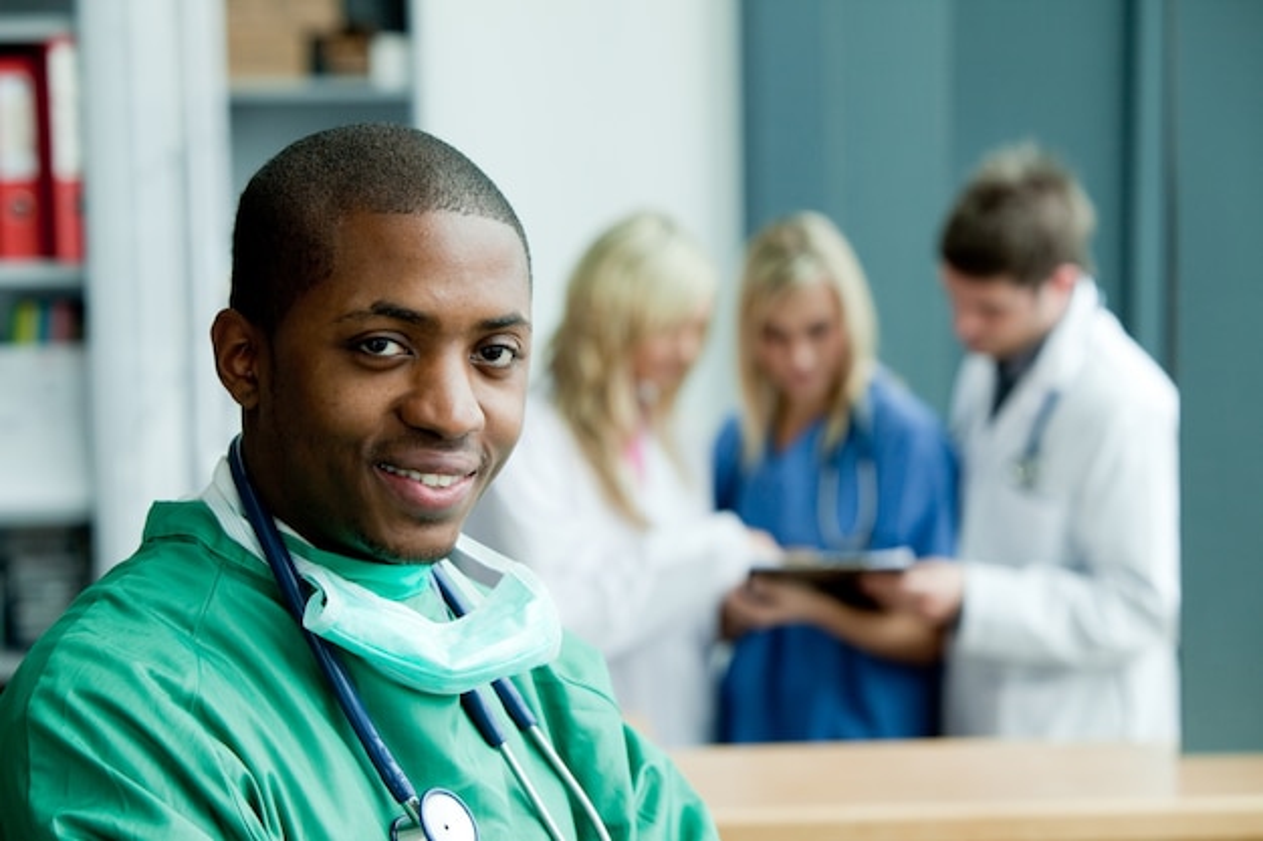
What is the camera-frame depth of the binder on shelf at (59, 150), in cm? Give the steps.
Opposite edges: (58, 36), (65, 261)
Real size parallel to the image plane ≈ 38.0 cm
Apparent size = √((65 - 58)² + (261 - 36)²) = 225 px
Focal length ≈ 1730 px
Depth = focal length × real size / apparent size = 1730 × 38.0 / 225 = 292.2 cm
